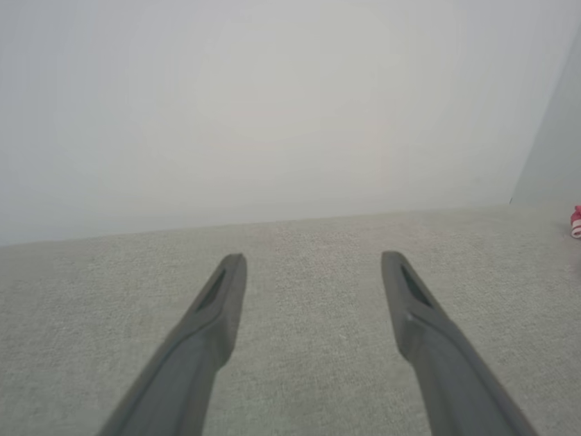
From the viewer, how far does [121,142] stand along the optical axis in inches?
18.57

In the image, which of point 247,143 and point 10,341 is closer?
point 10,341

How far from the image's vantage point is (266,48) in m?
0.452

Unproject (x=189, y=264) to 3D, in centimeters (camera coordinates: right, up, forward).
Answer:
(-8.1, -3.7, 28.3)

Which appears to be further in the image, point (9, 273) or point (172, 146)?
point (172, 146)

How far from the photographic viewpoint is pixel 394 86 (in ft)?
1.725

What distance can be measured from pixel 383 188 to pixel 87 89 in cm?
47.8

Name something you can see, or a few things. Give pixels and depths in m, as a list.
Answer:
- pale wall [223,90]: 0.467 m

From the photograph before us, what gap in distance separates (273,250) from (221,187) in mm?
273

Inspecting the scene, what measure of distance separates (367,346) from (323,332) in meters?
0.029

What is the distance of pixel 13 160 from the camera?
1.488 feet

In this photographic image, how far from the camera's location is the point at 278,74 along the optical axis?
18.59 inches

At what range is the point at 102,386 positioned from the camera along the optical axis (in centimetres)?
19.8

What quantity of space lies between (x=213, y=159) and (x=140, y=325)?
1.060 ft

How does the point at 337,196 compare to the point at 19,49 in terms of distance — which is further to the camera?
the point at 337,196

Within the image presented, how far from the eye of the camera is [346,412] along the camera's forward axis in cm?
17.6

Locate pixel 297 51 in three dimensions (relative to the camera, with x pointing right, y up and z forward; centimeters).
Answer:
(1.0, 23.2, 46.3)

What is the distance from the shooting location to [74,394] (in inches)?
7.67
